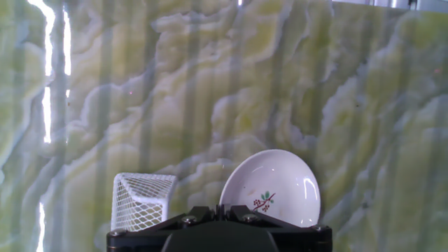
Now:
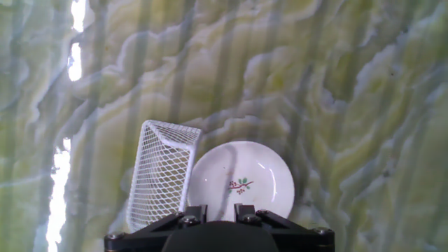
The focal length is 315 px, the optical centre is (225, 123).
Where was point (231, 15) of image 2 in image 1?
[192, 62]
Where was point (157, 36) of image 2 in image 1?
[120, 87]
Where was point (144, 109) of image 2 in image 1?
[113, 162]
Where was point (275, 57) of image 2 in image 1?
[240, 98]
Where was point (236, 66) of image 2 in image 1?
[202, 110]
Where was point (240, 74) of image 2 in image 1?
[207, 118]
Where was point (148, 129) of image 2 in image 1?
[119, 183]
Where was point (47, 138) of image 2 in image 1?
[14, 201]
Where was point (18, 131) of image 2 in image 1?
out of view
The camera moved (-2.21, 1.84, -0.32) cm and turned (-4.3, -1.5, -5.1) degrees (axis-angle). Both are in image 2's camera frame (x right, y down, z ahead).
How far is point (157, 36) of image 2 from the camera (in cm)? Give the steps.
In image 1: (120, 87)
Lens distortion: small
Without the rotation = (120, 87) rotated by (4.3, 1.5, 5.1) degrees = (132, 54)
Shift in x = 132 - 157 = -25 px
Pixels from centre = 132 - 225 = -93 px
Depth = (focal length * move right - pixels from centre * move ahead) / shift = (315 * (-2.21) - (-93) * (-0.32)) / (-25) = (-696.15 - 29.76) / (-25) = -725.91 / (-25) = 29.0 cm
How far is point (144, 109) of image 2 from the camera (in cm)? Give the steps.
In image 1: (113, 162)
Lens distortion: small
Without the rotation = (113, 162) rotated by (4.3, 1.5, 5.1) degrees = (121, 128)
Shift in x = 121 - 144 = -23 px
Pixels from centre = 121 - 225 = -104 px
Depth = (focal length * move right - pixels from centre * move ahead) / shift = (315 * (-2.21) - (-104) * (-0.32)) / (-23) = (-696.15 - 33.28) / (-23) = -729.43 / (-23) = 31.7 cm
